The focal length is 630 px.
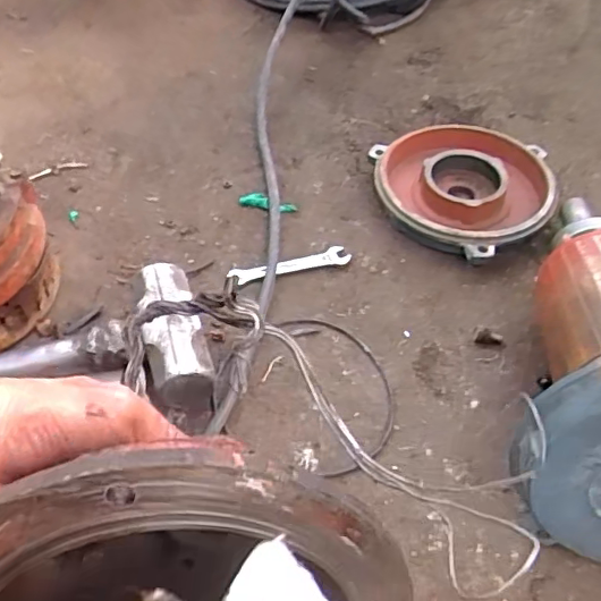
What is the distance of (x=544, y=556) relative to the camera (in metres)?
0.441

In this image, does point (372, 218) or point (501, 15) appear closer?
point (372, 218)

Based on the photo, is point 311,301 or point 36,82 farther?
point 36,82

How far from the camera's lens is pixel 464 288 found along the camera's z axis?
1.940 ft

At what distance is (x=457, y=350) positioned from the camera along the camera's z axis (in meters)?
0.551

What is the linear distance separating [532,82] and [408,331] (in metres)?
0.423

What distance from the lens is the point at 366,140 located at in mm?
728

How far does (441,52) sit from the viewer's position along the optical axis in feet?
2.702

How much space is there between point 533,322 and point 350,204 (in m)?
0.220

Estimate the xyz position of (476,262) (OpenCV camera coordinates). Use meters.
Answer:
(0.167, -0.036, 0.602)

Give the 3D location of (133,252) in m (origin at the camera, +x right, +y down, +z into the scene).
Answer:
(-0.166, -0.048, 0.622)

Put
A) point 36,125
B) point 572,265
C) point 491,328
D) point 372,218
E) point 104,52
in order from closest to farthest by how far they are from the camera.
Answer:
point 572,265, point 491,328, point 372,218, point 36,125, point 104,52

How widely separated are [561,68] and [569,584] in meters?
0.633

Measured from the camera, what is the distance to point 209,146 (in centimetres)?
71.5

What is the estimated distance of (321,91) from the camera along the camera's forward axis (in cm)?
77.9

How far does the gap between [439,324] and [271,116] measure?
34.0 cm

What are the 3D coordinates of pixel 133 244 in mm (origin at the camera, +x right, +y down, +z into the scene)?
(-167, -56, 628)

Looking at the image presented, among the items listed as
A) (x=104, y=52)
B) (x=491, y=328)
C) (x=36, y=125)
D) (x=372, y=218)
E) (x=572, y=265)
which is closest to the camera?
(x=572, y=265)

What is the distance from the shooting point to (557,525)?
405 millimetres

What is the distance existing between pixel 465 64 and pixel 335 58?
170mm

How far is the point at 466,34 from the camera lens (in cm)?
85.7

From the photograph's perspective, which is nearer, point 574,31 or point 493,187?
point 493,187

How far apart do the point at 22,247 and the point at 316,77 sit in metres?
0.443
